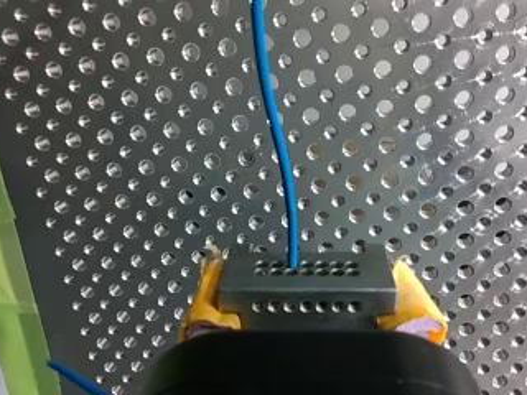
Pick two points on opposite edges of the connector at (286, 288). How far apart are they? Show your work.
Actual size ≈ 4.1 cm
Edge pixels: (218, 289), (394, 287)
Apparent size = √((394 − 218)² + (289 − 287)²) = 176 px
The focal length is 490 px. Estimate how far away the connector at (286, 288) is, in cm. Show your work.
Depth = focal length × actual size / apparent size = 490 × 4.1 / 176 = 11.4 cm
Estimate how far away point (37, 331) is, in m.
0.34
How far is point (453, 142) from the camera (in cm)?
26.7
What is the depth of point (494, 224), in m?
0.28
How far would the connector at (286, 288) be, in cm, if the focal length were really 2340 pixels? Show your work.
Depth = focal length × actual size / apparent size = 2340 × 4.1 / 176 = 54.5 cm
